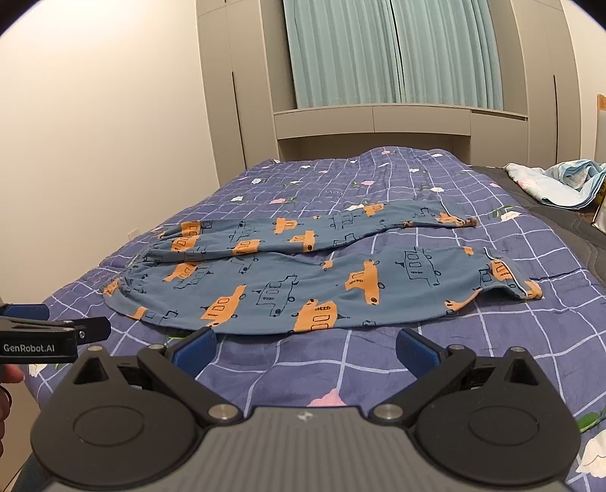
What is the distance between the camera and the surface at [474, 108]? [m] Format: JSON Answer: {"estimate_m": 1.45}
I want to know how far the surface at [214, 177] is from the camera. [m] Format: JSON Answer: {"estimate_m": 2.13}
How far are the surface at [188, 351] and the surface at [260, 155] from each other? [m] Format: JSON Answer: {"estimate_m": 2.11}
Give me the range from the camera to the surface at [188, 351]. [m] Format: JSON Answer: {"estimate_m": 0.10}
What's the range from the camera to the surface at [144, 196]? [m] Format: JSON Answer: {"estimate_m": 1.48}
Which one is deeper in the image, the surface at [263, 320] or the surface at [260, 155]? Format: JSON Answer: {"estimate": "surface at [260, 155]"}
